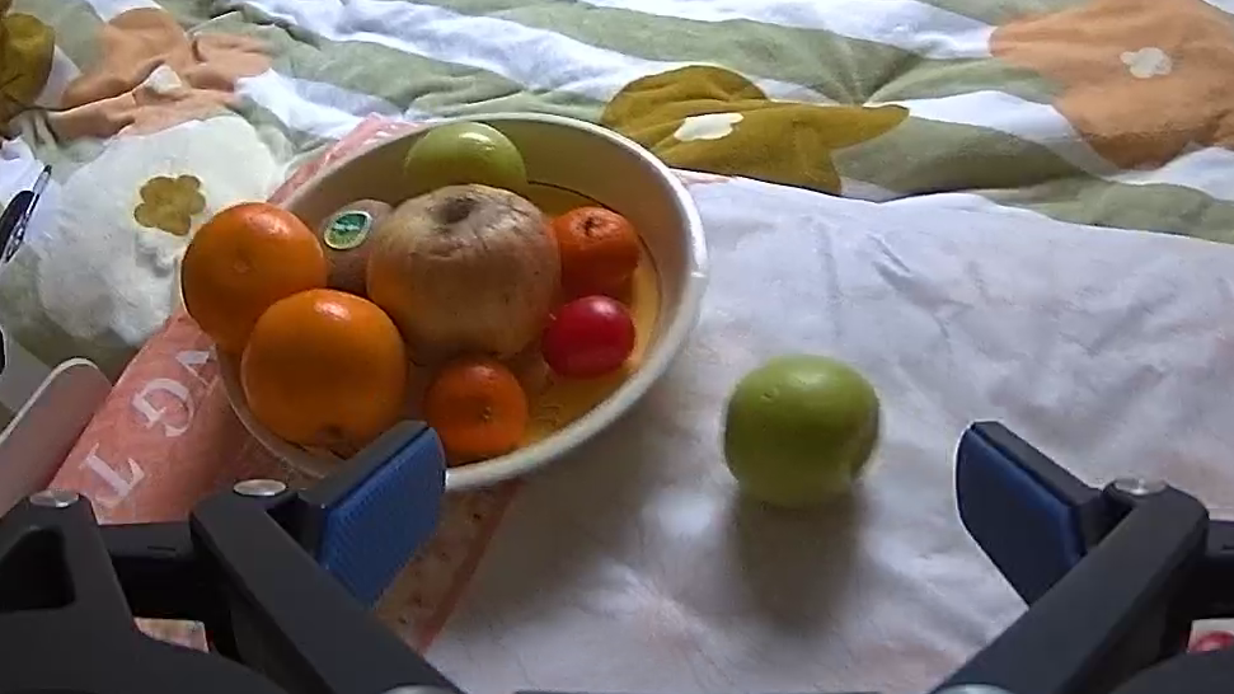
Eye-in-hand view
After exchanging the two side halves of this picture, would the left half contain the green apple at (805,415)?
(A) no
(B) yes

(B) yes

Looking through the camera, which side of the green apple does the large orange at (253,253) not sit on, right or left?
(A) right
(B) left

(A) right

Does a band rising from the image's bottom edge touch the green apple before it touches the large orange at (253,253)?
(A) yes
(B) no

(A) yes

